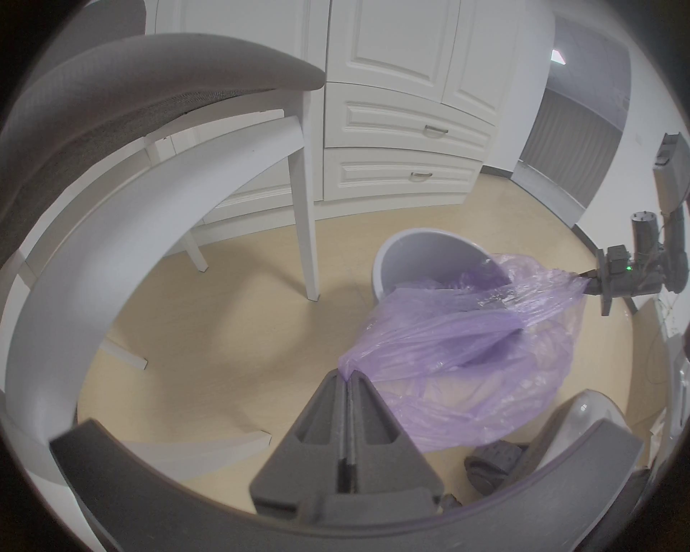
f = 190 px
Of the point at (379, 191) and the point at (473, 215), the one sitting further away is the point at (473, 215).
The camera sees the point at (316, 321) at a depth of 425 mm.
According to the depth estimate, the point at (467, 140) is 569 mm from the camera.
